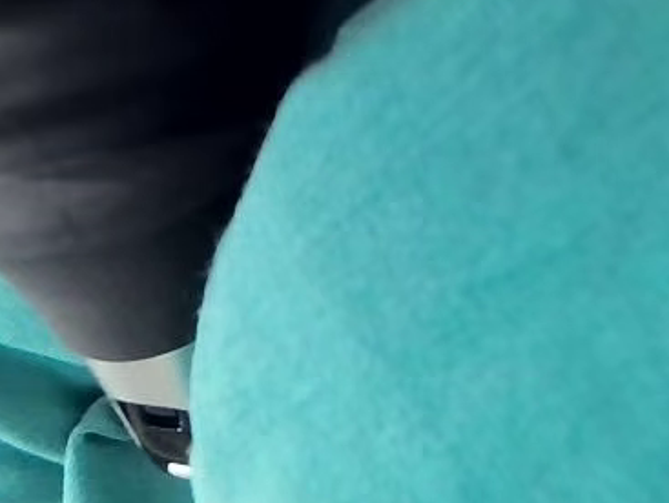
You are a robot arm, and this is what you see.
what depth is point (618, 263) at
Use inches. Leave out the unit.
2.0
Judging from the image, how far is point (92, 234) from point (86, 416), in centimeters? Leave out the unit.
5.4
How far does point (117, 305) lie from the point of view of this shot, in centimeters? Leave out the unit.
7.3
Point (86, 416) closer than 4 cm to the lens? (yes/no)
No
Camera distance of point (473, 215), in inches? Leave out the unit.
2.1
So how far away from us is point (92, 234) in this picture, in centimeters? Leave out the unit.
6.5
